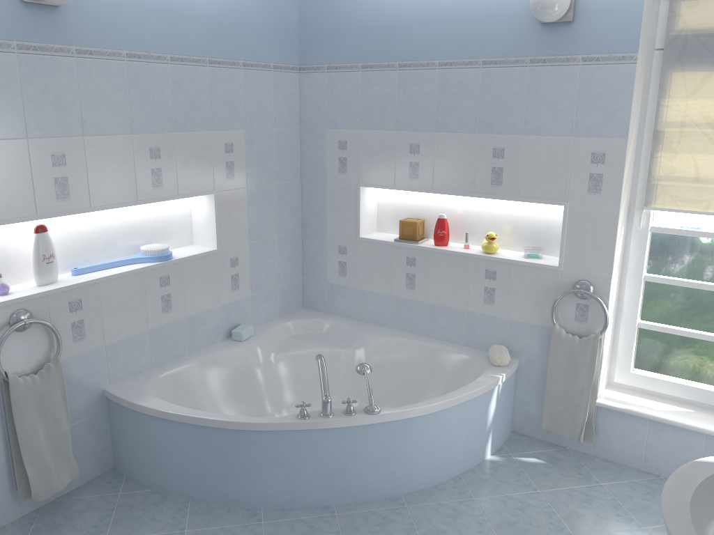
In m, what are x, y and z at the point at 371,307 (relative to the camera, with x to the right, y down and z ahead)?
(0.10, 0.26, 3.94)

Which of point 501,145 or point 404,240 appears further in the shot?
point 404,240

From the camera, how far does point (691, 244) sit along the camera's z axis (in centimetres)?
302

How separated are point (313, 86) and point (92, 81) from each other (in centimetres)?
145

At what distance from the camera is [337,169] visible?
3.88 m

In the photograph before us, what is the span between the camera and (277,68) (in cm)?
372

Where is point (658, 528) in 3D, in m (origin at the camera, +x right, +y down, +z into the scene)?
(1.34, 1.16, 2.75)

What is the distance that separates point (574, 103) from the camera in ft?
9.82

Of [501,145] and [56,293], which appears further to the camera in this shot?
[501,145]

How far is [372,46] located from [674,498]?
2.81 metres

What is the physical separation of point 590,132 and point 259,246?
1.99m

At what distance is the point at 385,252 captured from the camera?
12.5 feet

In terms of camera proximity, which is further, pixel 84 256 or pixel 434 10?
pixel 434 10

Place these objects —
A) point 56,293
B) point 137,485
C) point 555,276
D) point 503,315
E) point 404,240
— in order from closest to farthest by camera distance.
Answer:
point 56,293 → point 137,485 → point 555,276 → point 503,315 → point 404,240

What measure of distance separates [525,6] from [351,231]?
1.62 meters

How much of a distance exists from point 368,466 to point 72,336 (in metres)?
1.50

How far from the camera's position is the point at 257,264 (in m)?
3.83

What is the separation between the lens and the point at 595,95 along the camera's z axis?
9.63ft

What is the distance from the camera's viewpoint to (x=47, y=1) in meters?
2.52

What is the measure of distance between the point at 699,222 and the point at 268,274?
95.3 inches

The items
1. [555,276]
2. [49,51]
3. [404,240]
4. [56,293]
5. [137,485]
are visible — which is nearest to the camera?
[49,51]

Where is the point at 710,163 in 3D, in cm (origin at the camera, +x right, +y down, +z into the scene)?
(164, -48, 287)

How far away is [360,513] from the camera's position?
2.83m
